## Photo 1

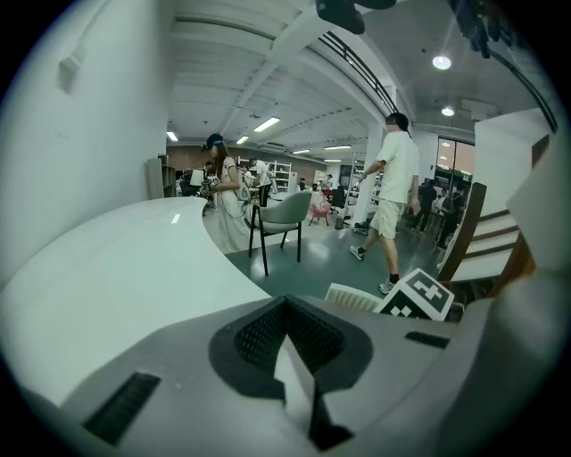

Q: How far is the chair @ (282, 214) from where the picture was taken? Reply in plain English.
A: Its depth is about 1.04 m.
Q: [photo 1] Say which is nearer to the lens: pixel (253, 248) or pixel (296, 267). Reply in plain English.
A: Pixel (296, 267) is in front.
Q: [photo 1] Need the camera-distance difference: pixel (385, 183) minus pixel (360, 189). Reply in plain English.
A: That's about -1.62 m.
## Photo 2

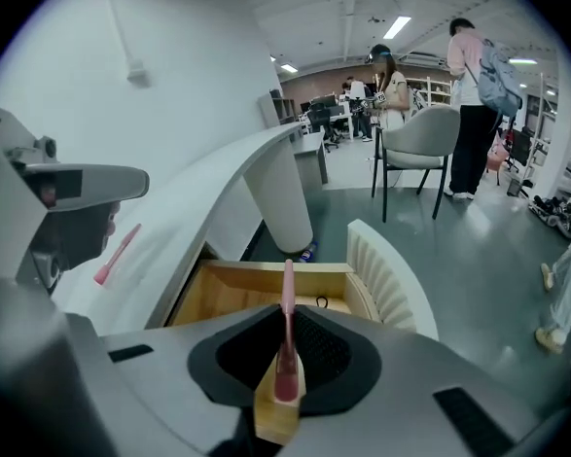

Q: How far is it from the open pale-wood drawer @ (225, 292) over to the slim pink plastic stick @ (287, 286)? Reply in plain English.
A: Roughly 0.22 m.
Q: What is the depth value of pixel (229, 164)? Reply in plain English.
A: 0.27 m or so.
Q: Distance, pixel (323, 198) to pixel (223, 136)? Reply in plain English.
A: Looks like 1.03 m.
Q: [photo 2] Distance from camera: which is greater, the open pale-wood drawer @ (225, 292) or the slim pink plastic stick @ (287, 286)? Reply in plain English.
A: The open pale-wood drawer lies farther out.
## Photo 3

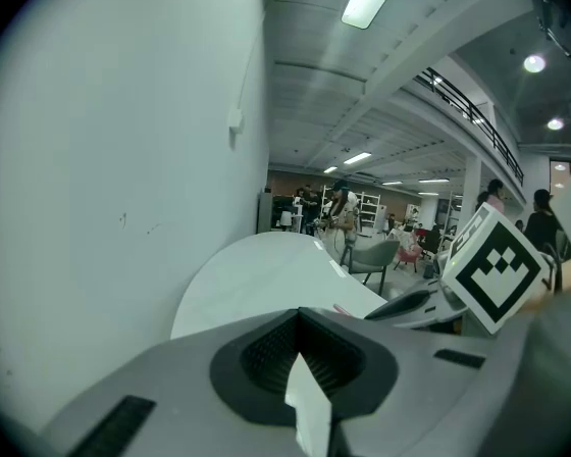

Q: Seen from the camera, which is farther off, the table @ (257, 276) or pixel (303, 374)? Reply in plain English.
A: The table @ (257, 276) is farther.
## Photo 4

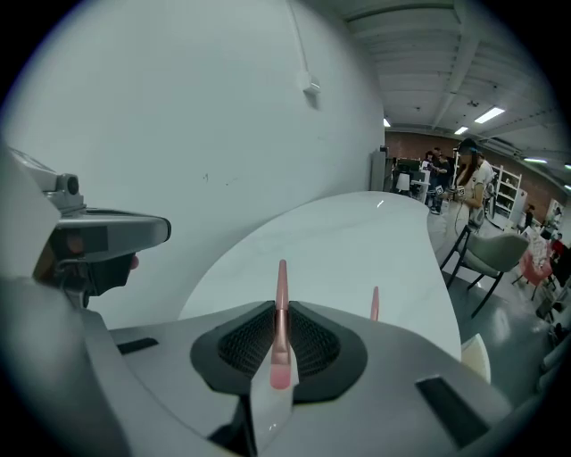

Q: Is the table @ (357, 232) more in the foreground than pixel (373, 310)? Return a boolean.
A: False
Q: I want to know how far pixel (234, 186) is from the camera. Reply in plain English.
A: About 0.41 m from the camera.
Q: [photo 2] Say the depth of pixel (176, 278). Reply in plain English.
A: The depth is 0.09 m.
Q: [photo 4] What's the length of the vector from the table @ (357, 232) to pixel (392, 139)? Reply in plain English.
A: It comes to 5.69 m.
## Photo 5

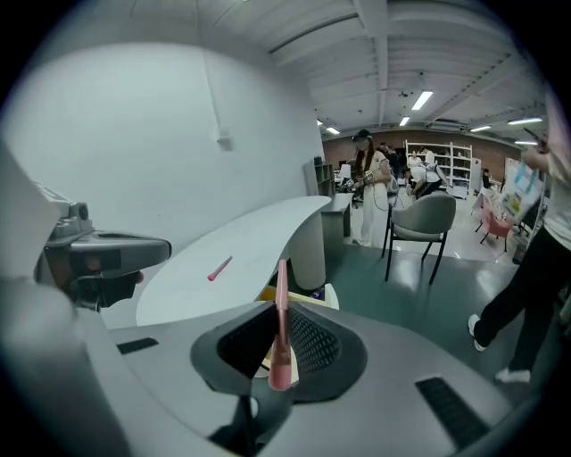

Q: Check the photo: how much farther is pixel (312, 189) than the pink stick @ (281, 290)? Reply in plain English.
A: It's 1.53 m farther away.
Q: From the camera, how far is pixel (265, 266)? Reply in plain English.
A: About 0.38 m.
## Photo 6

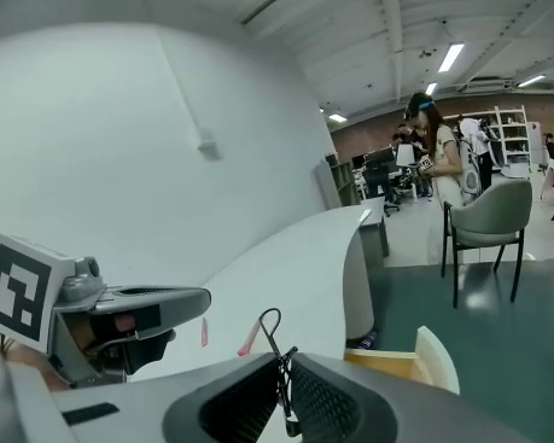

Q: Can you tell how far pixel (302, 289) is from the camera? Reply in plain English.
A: Around 0.41 m.
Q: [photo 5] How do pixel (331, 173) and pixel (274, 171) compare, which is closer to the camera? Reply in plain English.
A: That would be pixel (274, 171).
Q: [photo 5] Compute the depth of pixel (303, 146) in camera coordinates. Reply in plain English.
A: Pixel (303, 146) sits about 1.56 m away.
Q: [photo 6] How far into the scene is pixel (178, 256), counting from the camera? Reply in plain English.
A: That's 0.65 m.
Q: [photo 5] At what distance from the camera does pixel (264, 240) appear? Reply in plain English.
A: That's 0.52 m.
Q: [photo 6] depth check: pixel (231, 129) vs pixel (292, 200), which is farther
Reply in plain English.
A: Probably pixel (292, 200).
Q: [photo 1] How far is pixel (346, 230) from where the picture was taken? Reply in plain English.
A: Roughly 2.68 m from the viewpoint.
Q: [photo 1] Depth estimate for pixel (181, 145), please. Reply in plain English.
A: Maybe 3.79 m.
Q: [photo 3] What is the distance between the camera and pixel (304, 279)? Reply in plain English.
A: 0.49 m or so.
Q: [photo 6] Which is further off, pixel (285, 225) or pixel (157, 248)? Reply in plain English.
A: Probably pixel (285, 225).
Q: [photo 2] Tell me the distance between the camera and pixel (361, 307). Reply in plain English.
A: Estimated at 0.15 m.
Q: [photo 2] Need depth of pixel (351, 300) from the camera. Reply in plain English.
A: About 0.18 m.
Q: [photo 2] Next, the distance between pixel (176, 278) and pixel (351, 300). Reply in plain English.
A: Roughly 0.21 m in a straight line.
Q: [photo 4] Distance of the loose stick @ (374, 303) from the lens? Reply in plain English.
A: Looks like 0.19 m.
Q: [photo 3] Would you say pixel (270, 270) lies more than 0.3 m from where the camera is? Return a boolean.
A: True
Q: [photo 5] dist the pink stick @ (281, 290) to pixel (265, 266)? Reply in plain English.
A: Looks like 0.26 m.
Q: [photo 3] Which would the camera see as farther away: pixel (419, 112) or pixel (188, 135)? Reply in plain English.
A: Looks like pixel (419, 112).
